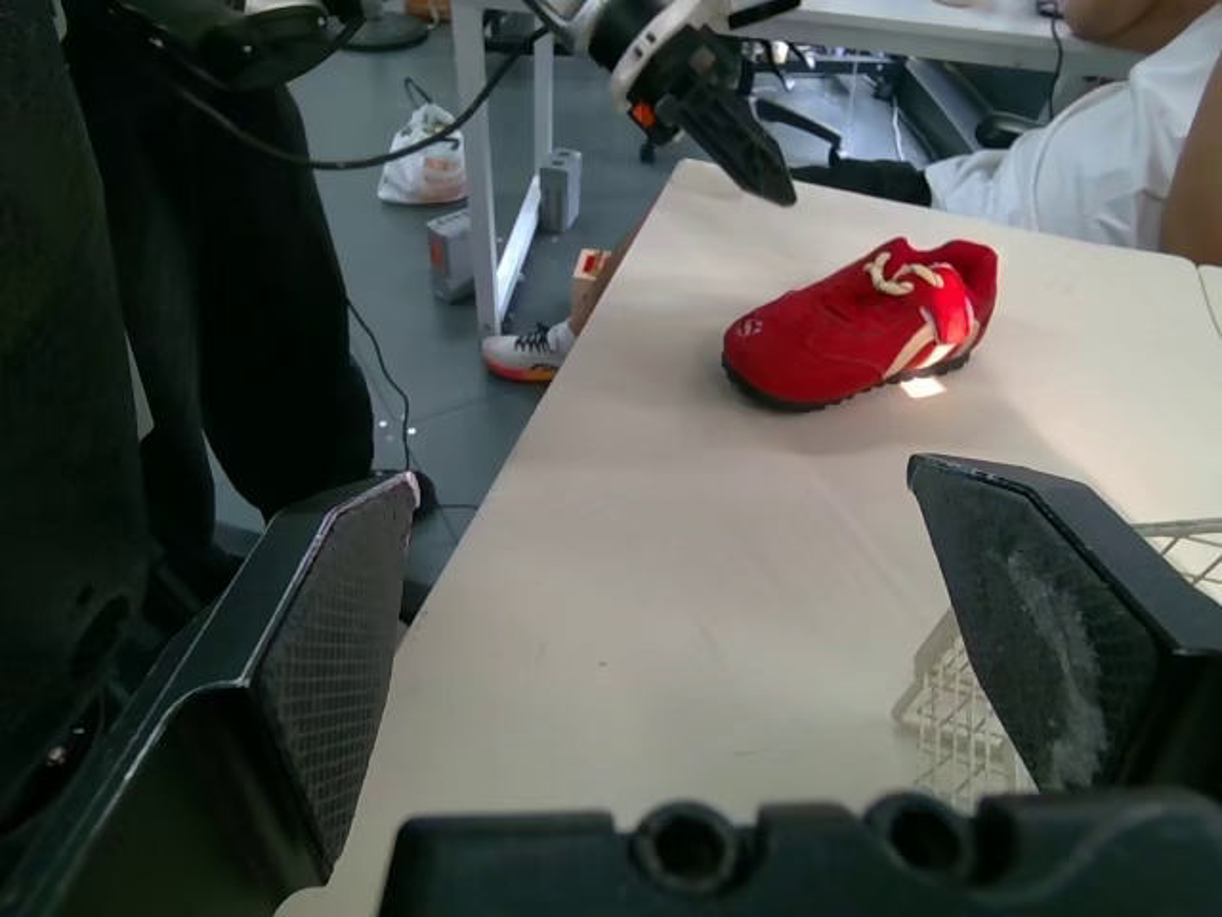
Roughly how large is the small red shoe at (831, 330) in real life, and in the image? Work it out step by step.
Real span ~ 15.6 cm
Opposite edges: (722, 361), (996, 284)
Span in pixels = sqrt((996 - 722)**2 + (361 - 284)**2) = 285 px
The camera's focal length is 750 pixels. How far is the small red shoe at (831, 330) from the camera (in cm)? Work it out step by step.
Distance = focal length * real span / span in pixels = 750 * 15.6 / 285 = 41.1 cm
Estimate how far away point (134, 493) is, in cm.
26.3
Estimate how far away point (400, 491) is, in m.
0.10
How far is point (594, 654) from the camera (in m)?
0.30
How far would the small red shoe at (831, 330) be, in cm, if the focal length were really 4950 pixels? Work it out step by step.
Distance = focal length * real span / span in pixels = 4950 * 15.6 / 285 = 270.9 cm
